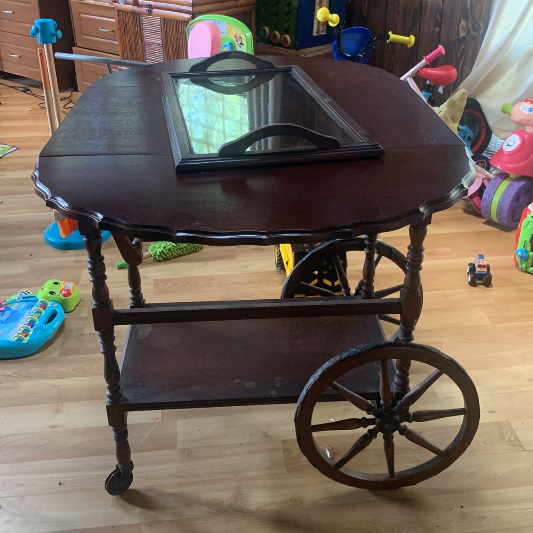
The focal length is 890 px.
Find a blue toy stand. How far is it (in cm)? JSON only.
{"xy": [67, 241], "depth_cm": 264.6}
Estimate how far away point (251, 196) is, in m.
1.670
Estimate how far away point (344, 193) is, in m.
1.681
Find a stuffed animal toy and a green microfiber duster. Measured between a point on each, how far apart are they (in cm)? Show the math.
Stuffed animal toy: pixel (453, 109), depth ≈ 272.7 cm
Green microfiber duster: pixel (165, 251), depth ≈ 259.7 cm
Offset in the image plane ≈ 97.2 cm
Depth offset = 272.7 − 259.7 = 13.0 cm
Distance = √(offset in the image plane² + depth offset²) = √(97.2² + 13.0²) = 98.1 cm
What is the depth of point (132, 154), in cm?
177.9
